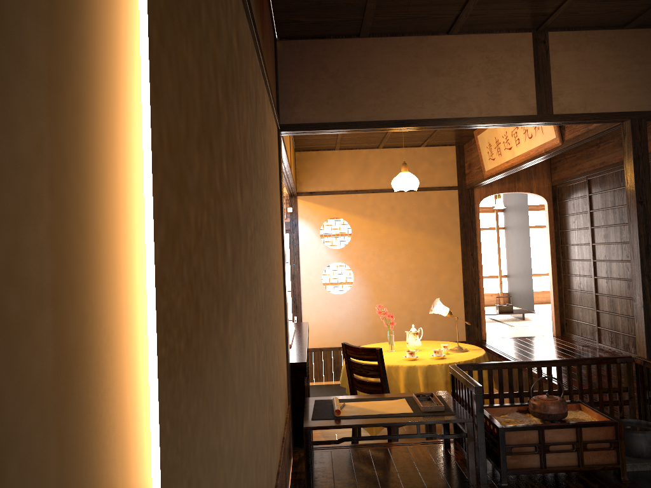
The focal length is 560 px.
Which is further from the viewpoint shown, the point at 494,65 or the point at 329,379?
the point at 329,379

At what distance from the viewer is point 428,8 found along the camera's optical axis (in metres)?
3.25

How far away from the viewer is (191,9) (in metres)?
0.93

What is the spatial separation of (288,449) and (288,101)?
6.83ft

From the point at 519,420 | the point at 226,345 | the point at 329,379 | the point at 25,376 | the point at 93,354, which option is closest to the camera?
the point at 25,376

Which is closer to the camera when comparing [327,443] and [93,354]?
[93,354]

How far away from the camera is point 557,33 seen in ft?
12.0

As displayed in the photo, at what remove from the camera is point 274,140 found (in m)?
3.17

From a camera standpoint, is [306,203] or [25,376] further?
[306,203]

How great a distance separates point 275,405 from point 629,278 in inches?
189

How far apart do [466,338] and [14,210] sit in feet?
24.3

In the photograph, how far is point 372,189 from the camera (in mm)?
7477

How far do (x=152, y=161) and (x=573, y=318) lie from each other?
7484 mm

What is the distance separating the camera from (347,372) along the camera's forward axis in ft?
14.5

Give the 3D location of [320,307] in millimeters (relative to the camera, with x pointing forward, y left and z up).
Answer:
(7390, 63, -1052)

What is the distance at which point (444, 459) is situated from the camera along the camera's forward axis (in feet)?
10.7

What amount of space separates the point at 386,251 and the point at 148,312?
434cm

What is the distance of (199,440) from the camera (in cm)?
86

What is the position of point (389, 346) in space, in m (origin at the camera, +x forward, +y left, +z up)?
(5.44, -0.62, -1.15)

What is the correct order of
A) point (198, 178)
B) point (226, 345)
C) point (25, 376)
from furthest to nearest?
point (226, 345), point (198, 178), point (25, 376)

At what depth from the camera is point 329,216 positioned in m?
7.45

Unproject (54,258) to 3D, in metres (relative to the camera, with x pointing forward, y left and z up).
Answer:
(0.53, 0.25, -0.03)

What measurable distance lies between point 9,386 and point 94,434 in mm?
201
